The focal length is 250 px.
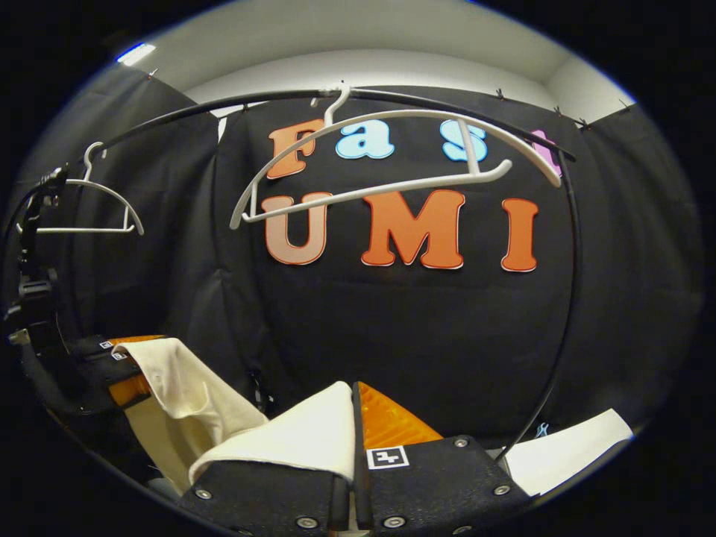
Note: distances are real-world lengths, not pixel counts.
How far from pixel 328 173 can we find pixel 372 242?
1.197 ft

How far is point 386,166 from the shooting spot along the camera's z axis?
0.832 meters

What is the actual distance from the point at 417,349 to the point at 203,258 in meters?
0.949

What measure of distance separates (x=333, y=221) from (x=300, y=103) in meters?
0.718

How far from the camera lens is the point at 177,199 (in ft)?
2.402

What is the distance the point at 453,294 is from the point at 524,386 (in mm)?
623

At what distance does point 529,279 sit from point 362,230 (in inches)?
26.81

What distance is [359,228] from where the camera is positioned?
2.794 ft

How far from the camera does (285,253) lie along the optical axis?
35.82 inches

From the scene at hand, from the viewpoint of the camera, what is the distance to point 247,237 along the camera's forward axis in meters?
0.935

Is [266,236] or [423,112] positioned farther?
[266,236]

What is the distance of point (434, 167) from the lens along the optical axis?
801mm

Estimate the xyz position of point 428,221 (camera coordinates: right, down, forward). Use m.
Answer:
(0.253, -0.189, 0.811)

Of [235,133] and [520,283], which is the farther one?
[235,133]

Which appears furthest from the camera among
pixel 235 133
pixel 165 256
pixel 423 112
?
pixel 235 133

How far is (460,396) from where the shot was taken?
777 mm

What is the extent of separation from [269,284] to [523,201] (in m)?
1.099

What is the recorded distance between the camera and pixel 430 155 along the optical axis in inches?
31.59

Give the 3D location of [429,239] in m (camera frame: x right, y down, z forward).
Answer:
(0.253, -0.116, 0.812)

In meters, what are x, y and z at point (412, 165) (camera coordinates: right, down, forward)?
(0.213, -0.448, 0.816)

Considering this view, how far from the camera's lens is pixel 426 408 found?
0.804 m

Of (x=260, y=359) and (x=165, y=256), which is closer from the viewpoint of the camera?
(x=165, y=256)

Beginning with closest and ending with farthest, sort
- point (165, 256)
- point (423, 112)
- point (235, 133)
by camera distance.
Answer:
point (423, 112) → point (165, 256) → point (235, 133)
